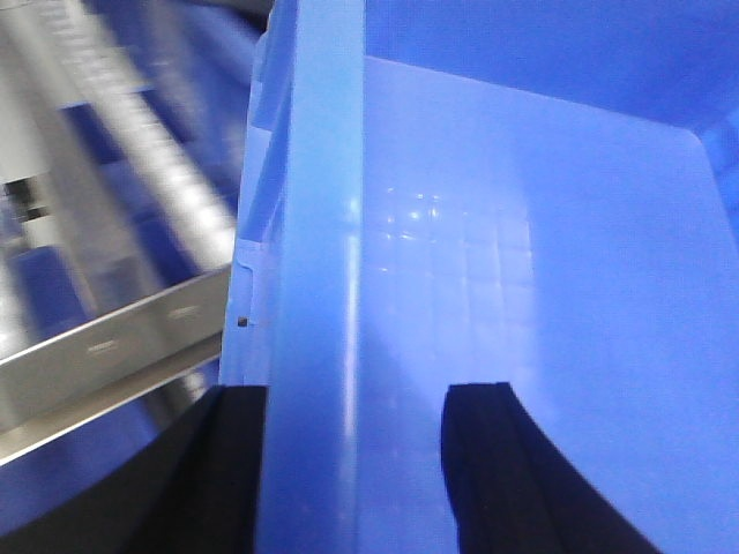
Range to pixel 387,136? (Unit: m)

0.328

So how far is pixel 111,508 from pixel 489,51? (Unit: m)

0.321

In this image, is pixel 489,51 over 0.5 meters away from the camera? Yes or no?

no

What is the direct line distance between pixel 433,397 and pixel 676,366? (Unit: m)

0.143

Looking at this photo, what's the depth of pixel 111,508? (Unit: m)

0.072

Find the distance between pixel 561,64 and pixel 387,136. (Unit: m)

0.112

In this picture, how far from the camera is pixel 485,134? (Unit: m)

0.325

